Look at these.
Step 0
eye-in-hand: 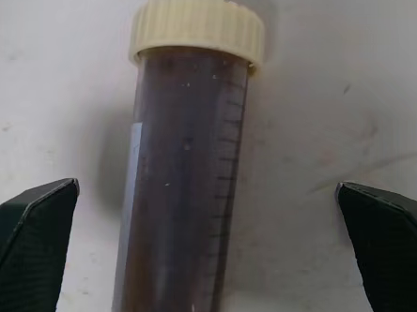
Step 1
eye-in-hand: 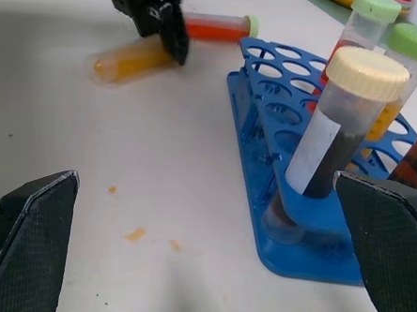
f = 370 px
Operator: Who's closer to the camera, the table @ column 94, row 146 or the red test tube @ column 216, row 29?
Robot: The table.
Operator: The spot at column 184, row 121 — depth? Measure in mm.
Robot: 312mm.
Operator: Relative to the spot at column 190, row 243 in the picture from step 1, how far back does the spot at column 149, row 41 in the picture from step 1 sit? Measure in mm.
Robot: 134mm.
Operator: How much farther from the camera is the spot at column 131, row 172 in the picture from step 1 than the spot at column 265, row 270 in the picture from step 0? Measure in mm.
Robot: 140mm.
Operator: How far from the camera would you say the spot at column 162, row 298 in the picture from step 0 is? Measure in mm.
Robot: 89mm.
